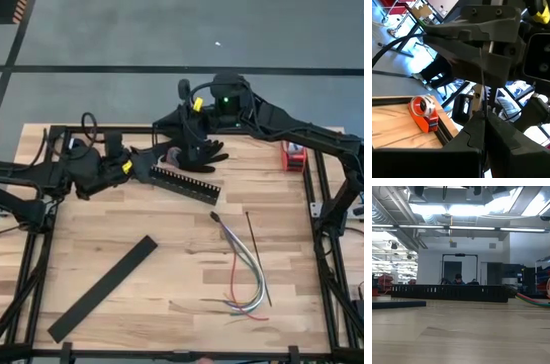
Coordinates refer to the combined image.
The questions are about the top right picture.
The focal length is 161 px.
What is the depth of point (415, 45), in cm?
423.7
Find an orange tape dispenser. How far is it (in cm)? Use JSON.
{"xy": [425, 113], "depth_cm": 65.9}
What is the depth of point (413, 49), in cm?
389.8
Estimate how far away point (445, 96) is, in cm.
320.0
